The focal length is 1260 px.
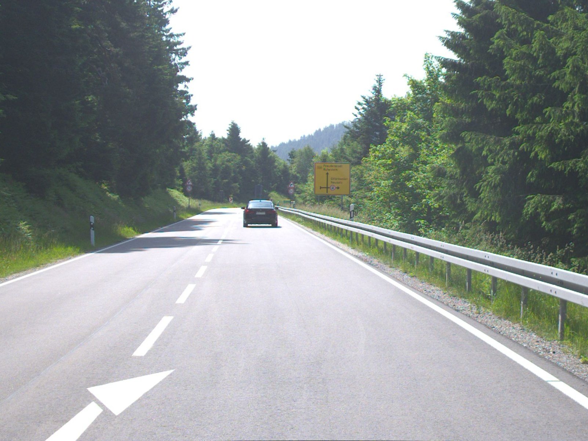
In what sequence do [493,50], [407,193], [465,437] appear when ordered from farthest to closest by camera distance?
[407,193]
[493,50]
[465,437]

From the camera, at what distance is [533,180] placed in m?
38.3

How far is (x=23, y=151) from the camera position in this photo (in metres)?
54.0

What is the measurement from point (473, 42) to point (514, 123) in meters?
3.23

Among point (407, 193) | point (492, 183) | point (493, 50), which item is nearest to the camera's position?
point (492, 183)

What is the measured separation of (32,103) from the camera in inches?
2149

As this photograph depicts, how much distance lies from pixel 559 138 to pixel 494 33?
9.54 m

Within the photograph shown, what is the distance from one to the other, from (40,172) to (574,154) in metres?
26.5

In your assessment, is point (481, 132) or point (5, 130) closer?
point (481, 132)

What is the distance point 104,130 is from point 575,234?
137 ft

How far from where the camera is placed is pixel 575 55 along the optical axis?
1499 inches

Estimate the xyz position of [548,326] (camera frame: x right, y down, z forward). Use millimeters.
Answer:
(2963, 1219, 14602)

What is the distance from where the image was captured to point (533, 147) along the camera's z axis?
3845 cm

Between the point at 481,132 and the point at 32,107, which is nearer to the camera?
the point at 481,132

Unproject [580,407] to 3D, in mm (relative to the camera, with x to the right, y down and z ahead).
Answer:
(2132, 1382, 9344)

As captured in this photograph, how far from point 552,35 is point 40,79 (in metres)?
26.1

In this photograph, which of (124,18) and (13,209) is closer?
(13,209)

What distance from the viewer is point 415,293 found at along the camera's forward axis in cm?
2038

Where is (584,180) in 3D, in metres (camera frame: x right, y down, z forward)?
(8.48, -1.17, 36.67)

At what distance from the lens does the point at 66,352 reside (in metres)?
12.8

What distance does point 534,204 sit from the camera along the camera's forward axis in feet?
123

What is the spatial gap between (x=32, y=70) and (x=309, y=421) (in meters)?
46.9

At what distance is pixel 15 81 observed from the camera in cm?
5380
